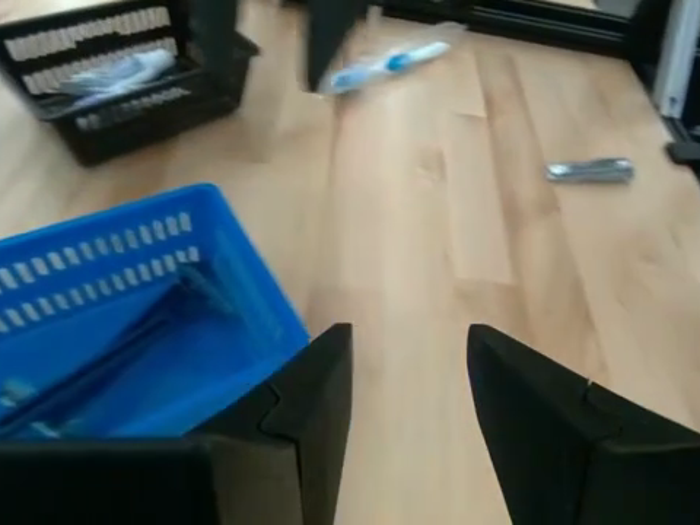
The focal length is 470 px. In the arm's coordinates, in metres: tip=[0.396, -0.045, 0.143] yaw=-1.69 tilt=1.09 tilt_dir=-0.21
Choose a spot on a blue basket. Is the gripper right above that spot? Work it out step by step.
Blue basket: pixel (21, 305)
Going straight down, the gripper lands at: (342, 518)
Error right in the picture ≈ -0.167 m
Error up in the picture ≈ 0.083 m
Picture right, in the arm's axes = (cos(yaw), sin(yaw)) = (cos(-1.69), sin(-1.69)) = (-0.119, -0.993)
Picture up, in the arm's axes = (-sin(yaw), cos(yaw)) = (0.993, -0.119)
Move = error right * picture right + error up * picture up = -0.167 * (-0.119, -0.993) + 0.083 * (0.993, -0.119) = (0.102, 0.156) m
Goal = tip + move = (0.396, -0.045) + (0.102, 0.156) = (0.498, 0.111) m
Distance to move = sqrt(0.102^2 + 0.156^2) = 0.186 m
Lined up (within 0.02 m)? 0.186 >= 0.02, so no
